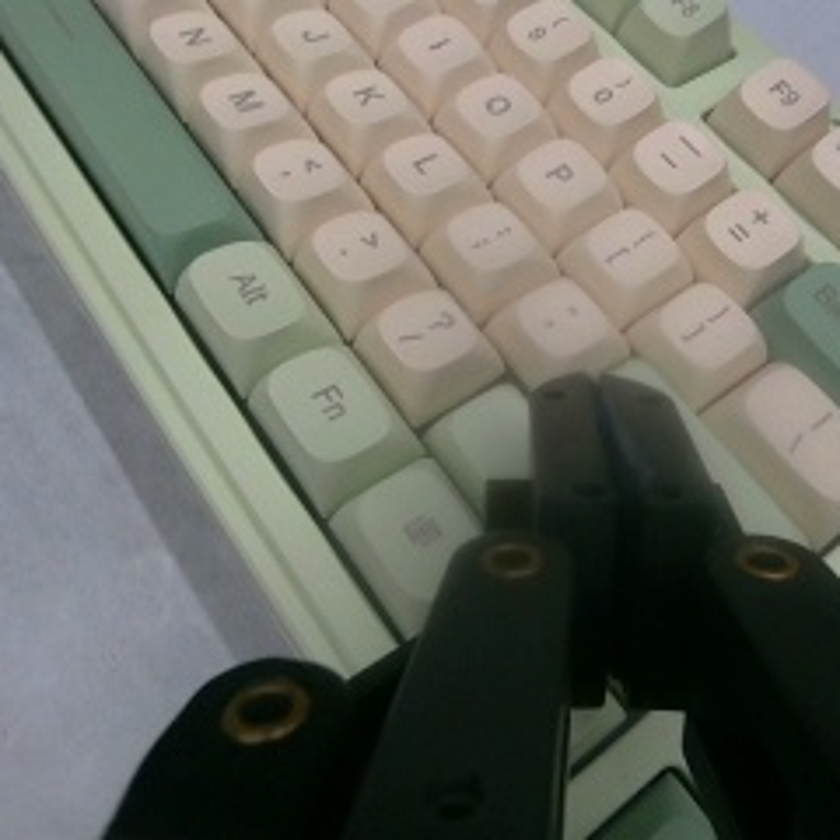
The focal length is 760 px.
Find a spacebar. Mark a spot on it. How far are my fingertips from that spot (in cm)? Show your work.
Where the fingertips would meet: pixel (590, 464), depth ~ 11.2 cm
Spacebar: pixel (180, 211), depth ~ 12.1 cm
Ahead = object depth - fingertip depth = 12.1 - 11.2 = 0.9 cm
Right of the fingertips ~ -6.5 cm
Down from the fingertips ~ -4.0 cm
Straight-line distance = sqrt(ahead**2 + right**2 + down**2) = sqrt(0.9**2 + (-6.5)**2 + (-4.0)**2) = 7.7 cm
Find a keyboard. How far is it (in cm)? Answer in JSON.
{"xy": [393, 208], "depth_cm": 13.0}
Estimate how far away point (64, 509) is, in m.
0.12
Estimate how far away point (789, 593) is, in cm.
6.7
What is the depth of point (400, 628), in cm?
10.2
